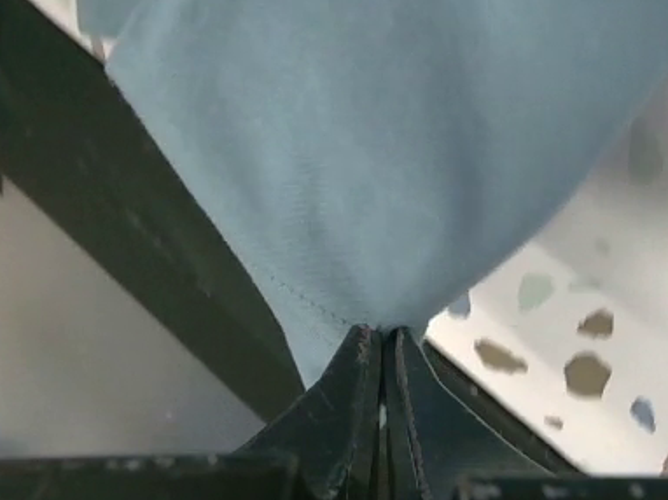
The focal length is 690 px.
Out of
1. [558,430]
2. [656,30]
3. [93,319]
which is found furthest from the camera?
[93,319]

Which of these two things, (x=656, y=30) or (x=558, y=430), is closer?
(x=656, y=30)

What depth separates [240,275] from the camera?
29.2 cm

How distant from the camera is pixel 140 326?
14.33 inches

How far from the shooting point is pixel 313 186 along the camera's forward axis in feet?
0.515

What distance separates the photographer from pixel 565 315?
208 millimetres

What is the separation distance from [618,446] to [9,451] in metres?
0.571

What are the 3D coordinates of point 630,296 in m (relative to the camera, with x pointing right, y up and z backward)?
(0.085, -0.013, -0.191)

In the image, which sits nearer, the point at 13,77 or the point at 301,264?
the point at 301,264

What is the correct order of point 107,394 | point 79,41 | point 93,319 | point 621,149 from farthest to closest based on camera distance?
point 107,394 → point 93,319 → point 79,41 → point 621,149

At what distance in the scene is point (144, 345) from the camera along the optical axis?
0.373m

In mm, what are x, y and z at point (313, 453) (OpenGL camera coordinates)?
(-2, -23, -78)

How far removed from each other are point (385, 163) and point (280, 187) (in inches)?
0.96

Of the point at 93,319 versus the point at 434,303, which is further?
the point at 93,319

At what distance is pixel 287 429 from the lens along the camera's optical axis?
8.8 cm

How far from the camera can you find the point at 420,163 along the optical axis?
15.8 cm

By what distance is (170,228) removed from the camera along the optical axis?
306 mm

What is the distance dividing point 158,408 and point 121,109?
0.185m

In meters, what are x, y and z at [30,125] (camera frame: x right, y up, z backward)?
(-0.144, 0.060, -0.338)

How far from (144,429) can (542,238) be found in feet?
1.017

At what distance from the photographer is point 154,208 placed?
0.308 metres

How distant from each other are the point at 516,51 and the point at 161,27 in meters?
0.081

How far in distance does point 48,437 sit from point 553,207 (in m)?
0.495
